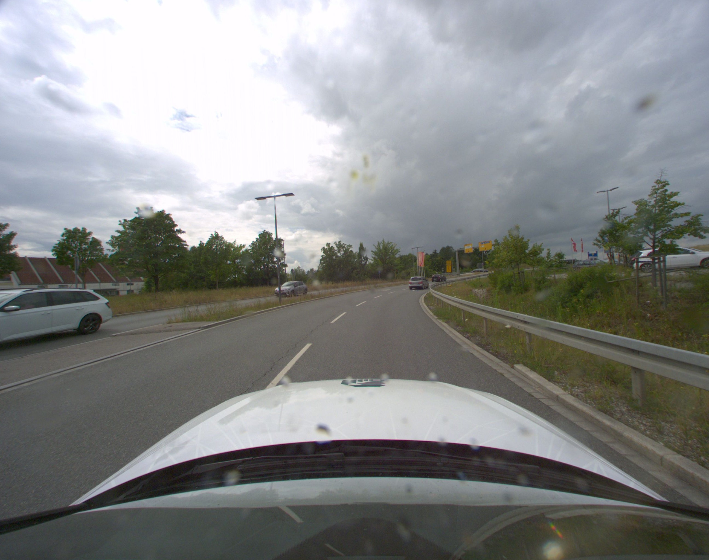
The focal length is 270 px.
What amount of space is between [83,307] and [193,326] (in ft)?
11.2

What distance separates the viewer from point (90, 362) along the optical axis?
4.95 meters

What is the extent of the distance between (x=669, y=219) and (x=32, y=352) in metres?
19.4

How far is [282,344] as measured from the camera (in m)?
6.26

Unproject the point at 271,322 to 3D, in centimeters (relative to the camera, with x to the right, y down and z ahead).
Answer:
(-312, 156, 945)

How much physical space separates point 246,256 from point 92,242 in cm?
1756

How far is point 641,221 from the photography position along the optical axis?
30.8 ft

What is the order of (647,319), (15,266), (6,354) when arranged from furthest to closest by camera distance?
1. (15,266)
2. (647,319)
3. (6,354)

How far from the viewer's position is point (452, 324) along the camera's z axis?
8458 mm

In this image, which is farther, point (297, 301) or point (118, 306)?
point (297, 301)

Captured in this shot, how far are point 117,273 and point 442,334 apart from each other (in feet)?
131

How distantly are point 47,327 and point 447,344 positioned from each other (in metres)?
10.8

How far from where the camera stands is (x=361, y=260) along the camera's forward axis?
161ft

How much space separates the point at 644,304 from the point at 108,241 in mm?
47321

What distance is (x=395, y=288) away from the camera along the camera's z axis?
3565 centimetres

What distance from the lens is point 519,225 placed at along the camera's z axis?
20.5m

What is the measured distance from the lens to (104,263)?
31045 millimetres

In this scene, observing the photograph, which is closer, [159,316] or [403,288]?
[159,316]

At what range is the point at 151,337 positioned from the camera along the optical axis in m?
7.24

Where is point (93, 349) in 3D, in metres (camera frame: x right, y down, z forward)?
(-6.22, 1.64, 6.21)

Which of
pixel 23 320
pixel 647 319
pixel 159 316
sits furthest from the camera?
pixel 159 316

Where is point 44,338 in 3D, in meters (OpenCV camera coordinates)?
(-9.36, 1.77, 7.87)

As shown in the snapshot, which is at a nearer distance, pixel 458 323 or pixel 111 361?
pixel 111 361
